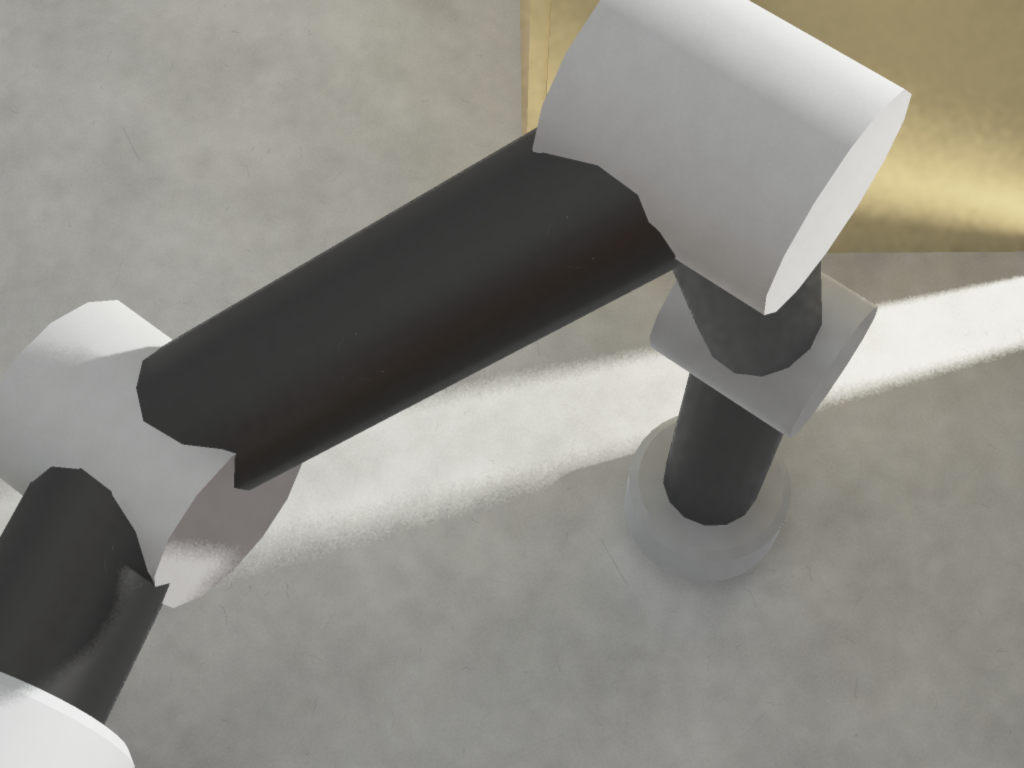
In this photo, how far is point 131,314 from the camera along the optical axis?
1.254ft

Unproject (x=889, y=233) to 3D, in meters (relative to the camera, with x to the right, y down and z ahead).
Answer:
(0.185, -0.074, 0.732)

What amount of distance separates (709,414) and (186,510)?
0.848ft

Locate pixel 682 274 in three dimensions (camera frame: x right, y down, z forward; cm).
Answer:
(4.4, -2.8, 38.3)

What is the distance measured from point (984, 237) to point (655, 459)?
0.213 m

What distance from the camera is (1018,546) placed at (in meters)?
0.681

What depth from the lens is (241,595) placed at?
2.192ft

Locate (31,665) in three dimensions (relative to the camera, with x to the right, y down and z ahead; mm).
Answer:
(-107, 62, 331)

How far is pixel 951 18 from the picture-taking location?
0.587m

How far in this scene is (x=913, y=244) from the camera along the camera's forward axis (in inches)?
29.19

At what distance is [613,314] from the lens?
732mm

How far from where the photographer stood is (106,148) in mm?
772

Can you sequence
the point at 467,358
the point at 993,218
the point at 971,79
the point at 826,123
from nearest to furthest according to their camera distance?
the point at 826,123, the point at 467,358, the point at 971,79, the point at 993,218

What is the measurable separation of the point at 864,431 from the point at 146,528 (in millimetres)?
436

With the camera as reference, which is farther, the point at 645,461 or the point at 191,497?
the point at 645,461

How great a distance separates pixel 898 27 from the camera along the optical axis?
23.29 inches

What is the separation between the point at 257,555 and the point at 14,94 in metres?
0.294

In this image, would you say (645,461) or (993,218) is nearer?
(645,461)

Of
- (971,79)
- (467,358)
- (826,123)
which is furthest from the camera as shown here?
(971,79)

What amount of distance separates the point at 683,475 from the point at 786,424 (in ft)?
0.373

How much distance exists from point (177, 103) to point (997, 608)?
479 millimetres

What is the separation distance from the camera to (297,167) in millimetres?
768
